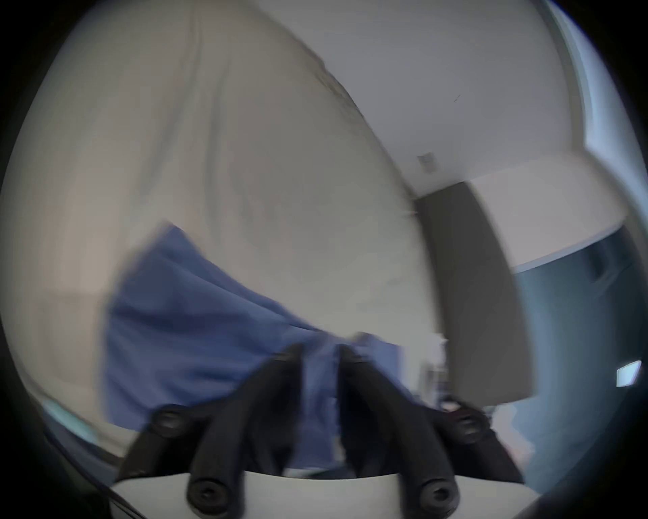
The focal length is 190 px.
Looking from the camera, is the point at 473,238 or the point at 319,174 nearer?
the point at 319,174

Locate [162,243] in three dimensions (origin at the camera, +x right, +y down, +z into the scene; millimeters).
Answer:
(-126, -13, 114)

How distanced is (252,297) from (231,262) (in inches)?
1.51

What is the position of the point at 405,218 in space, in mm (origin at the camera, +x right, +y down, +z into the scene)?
(357, -183, 785)

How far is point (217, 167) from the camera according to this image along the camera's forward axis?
175mm

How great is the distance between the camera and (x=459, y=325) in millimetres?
810

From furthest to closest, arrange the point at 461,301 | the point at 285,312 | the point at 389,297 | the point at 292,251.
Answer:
the point at 461,301 → the point at 389,297 → the point at 292,251 → the point at 285,312

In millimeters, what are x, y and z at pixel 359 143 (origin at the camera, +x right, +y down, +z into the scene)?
(136, -456, 652)

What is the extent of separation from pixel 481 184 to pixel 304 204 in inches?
62.78

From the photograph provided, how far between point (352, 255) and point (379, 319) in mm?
132

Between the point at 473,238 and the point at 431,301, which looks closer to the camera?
the point at 431,301

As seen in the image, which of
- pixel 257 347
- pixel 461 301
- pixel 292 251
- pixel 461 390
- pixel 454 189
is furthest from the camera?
pixel 454 189

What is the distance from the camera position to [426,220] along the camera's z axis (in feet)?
4.239

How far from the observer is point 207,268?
0.138m

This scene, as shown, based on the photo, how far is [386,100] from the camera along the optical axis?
893 millimetres

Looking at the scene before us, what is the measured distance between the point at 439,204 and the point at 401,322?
125.2 cm

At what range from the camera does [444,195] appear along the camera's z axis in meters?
1.273

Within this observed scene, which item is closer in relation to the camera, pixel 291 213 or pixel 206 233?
pixel 206 233

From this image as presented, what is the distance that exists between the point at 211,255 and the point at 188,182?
0.254ft

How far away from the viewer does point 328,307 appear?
0.249 meters

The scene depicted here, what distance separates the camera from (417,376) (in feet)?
1.348

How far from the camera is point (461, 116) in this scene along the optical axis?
815 millimetres

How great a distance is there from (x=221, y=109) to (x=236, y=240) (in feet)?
0.657
